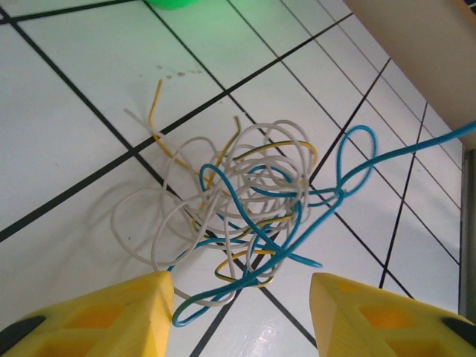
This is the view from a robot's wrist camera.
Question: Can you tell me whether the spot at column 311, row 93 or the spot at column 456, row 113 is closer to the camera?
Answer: The spot at column 311, row 93

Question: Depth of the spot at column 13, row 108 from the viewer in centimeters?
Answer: ~14.6cm

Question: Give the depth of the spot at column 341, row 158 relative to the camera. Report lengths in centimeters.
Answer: ~28.6cm

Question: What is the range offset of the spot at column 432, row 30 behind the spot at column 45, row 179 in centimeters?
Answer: ~36.4cm

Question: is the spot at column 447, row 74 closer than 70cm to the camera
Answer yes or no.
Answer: Yes

